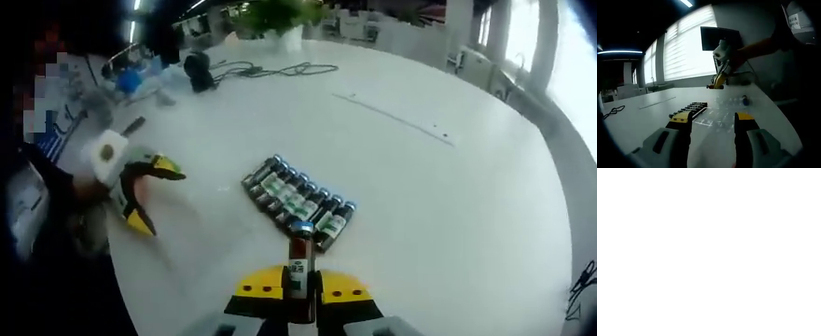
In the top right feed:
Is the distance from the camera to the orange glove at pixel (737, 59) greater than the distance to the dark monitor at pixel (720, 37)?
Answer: No
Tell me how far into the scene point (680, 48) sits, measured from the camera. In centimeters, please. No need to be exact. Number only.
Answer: 162
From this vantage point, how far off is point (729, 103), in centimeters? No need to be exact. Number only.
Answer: 29
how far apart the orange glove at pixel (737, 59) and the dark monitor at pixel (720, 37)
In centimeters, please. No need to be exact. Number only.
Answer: 78
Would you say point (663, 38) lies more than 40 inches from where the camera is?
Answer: Yes
